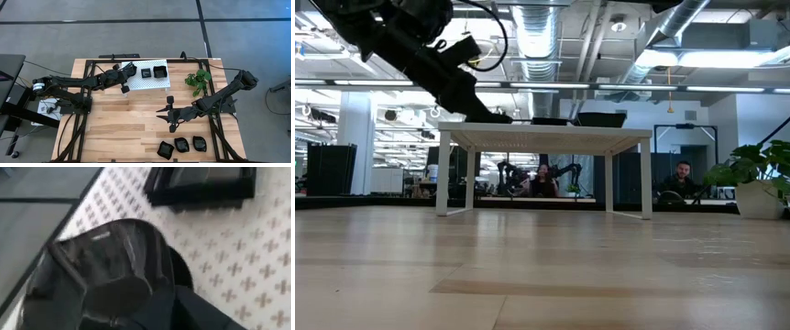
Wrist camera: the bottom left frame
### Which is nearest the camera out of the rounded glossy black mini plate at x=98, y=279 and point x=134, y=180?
the rounded glossy black mini plate at x=98, y=279

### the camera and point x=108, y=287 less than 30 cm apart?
yes

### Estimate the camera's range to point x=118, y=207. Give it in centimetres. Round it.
about 22 cm

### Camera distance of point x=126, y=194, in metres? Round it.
about 0.22 m

